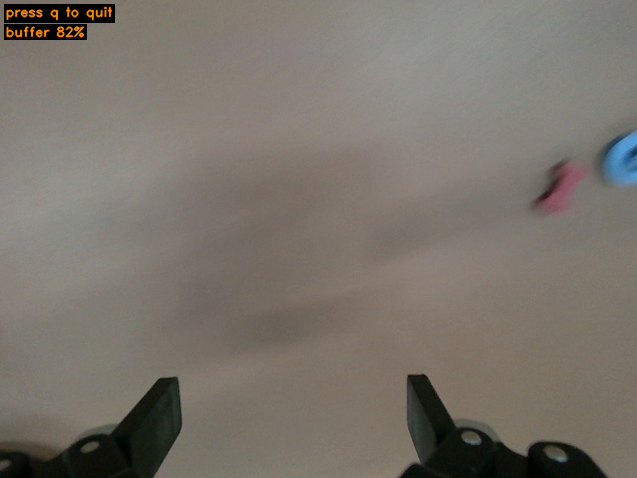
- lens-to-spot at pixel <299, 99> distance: 0.250 meters
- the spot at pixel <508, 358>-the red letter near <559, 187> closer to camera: The red letter near <559, 187>
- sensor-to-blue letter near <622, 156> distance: 0.244 meters
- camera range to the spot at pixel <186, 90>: 0.252 meters
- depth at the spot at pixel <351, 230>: 0.274 meters
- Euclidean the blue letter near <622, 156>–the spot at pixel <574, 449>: 0.225 meters
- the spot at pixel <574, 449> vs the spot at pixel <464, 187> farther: The spot at pixel <464, 187>
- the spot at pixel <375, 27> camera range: 0.236 meters
